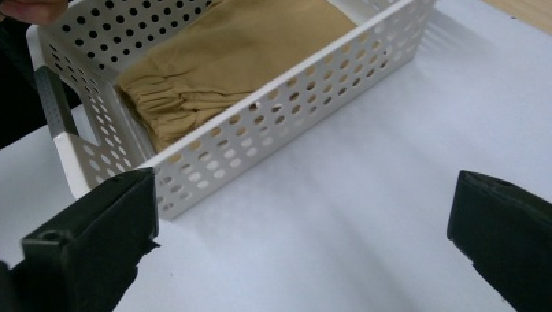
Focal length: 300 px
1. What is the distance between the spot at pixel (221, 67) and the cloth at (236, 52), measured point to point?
About 0.022 m, straight-line.
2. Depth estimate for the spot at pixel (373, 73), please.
I'd say 0.253 m.
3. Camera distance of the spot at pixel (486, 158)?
Approximately 0.224 m.
